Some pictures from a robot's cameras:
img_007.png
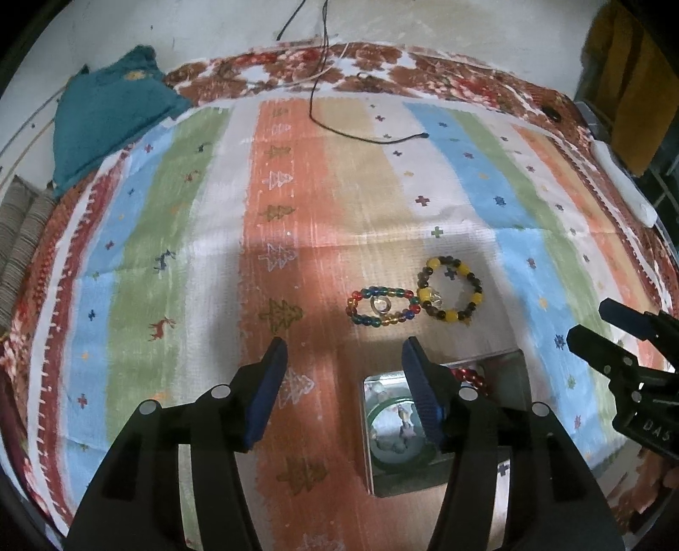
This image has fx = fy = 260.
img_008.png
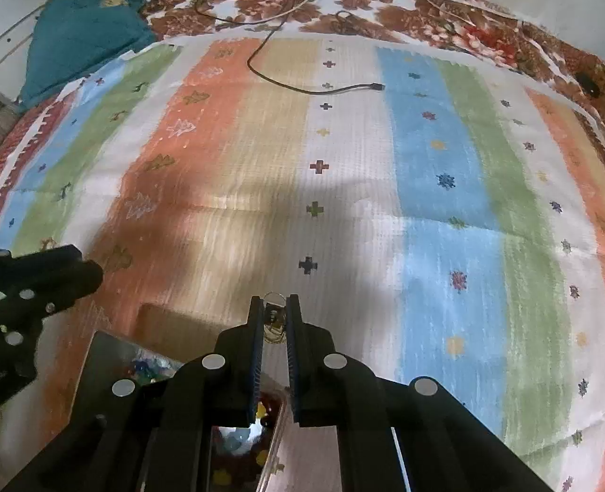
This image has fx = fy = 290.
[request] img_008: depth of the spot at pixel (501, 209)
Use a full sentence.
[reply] As far as I can tell, the spot at pixel (501, 209) is 10.6 inches from the camera.
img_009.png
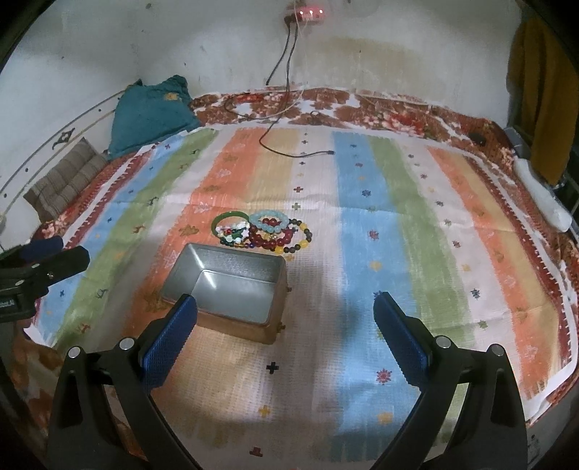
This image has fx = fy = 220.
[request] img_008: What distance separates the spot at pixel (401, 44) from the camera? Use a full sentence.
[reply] In camera coordinates, the spot at pixel (401, 44) has a depth of 17.6 inches.
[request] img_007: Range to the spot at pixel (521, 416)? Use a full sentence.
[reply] The camera sees the spot at pixel (521, 416) at a depth of 2.4 inches.
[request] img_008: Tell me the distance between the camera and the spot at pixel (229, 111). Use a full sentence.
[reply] The spot at pixel (229, 111) sits 13.7 inches from the camera.
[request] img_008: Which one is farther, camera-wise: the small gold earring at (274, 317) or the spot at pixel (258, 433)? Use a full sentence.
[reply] Looking at the small gold earring at (274, 317) and the spot at pixel (258, 433), the one further back is the spot at pixel (258, 433).
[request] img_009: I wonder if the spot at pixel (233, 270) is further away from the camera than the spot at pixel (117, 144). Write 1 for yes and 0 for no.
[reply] 0
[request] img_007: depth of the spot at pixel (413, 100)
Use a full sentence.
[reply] As far as I can tell, the spot at pixel (413, 100) is 19.5 inches from the camera.
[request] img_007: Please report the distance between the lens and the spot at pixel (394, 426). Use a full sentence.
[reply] The distance between the lens and the spot at pixel (394, 426) is 7.8 inches.
